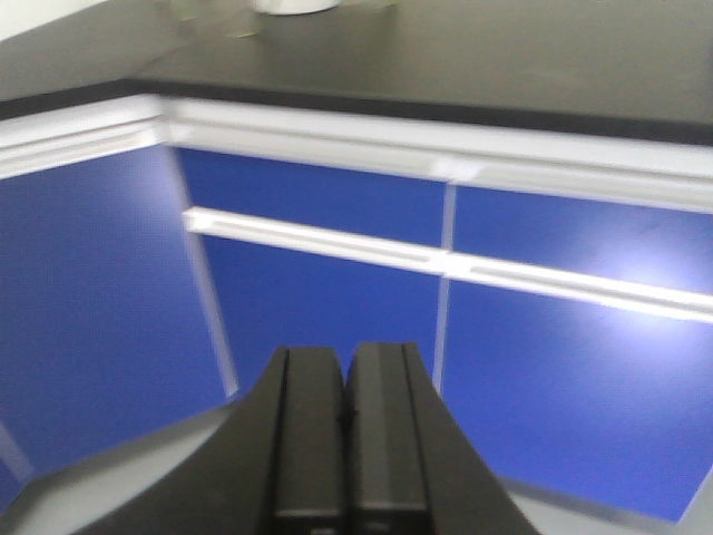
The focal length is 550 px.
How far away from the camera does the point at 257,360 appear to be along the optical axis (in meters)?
0.995

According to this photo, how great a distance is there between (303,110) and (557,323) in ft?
1.370

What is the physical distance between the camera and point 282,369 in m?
0.109

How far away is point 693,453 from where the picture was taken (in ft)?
2.498

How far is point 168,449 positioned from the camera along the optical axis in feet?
3.711

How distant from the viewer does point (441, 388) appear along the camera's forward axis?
86.9 centimetres

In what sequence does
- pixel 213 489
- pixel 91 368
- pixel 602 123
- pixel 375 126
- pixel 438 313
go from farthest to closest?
pixel 91 368 → pixel 438 313 → pixel 375 126 → pixel 602 123 → pixel 213 489

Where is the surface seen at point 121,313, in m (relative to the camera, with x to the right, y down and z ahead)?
(-0.350, 0.109, 0.869)

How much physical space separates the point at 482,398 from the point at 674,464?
274 mm

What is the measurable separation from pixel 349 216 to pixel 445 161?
0.159 metres

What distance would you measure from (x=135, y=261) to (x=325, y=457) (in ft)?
2.649

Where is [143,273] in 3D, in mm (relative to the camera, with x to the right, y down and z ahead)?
(-309, 45, 846)

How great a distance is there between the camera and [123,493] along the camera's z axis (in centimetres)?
107.2

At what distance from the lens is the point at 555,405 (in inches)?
31.48

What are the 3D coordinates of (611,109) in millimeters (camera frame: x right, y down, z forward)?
(255, -129, 533)

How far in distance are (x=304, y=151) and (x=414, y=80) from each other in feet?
0.521

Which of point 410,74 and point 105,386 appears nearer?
point 410,74

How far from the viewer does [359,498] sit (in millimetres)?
76

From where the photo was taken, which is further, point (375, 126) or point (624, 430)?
point (624, 430)

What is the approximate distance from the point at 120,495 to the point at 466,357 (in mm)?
737

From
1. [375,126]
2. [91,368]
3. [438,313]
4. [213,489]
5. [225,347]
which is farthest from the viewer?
[225,347]

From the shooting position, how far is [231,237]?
2.712ft
